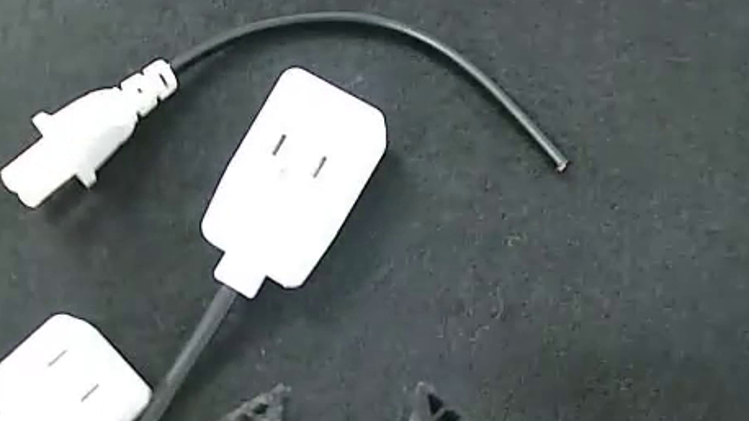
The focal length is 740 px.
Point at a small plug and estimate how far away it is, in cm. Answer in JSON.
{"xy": [84, 135], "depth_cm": 19.3}
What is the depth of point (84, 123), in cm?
19.3
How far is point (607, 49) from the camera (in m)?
0.203
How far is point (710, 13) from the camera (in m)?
0.202
